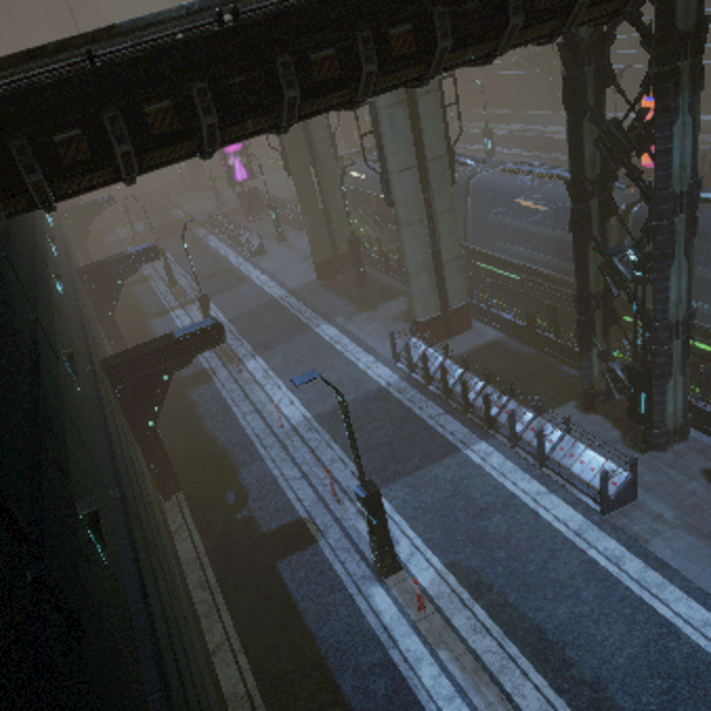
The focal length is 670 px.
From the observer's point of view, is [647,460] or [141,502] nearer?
[141,502]

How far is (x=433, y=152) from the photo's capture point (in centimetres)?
2320

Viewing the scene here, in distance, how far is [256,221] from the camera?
163 ft

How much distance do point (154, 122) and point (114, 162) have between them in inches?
37.7

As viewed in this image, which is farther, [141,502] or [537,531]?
[537,531]

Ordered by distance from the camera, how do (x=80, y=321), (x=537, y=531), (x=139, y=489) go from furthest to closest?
(x=80, y=321) > (x=537, y=531) > (x=139, y=489)

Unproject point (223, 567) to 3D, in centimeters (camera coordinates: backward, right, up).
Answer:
(-1711, -356, -566)

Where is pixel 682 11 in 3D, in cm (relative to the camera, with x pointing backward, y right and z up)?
(-1359, 590, 622)

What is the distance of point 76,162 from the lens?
32.4ft

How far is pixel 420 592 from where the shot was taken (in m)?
15.0

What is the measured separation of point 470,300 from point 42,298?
18.7 m

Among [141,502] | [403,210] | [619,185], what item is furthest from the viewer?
[403,210]

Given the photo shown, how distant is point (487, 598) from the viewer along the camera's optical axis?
1455cm

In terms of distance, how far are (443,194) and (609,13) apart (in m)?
10.7

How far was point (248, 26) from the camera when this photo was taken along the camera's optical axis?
9.87 metres

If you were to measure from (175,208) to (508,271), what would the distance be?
1678 inches

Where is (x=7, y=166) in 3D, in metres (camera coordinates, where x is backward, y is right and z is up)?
(-9.29, -4.91, 2.61)

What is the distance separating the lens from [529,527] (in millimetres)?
16273

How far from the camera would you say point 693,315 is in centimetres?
1650

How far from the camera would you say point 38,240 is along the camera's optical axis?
50.1 ft

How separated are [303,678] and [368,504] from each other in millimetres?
3937

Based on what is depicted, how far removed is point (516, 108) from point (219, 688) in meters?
59.2

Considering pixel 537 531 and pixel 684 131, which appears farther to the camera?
pixel 537 531
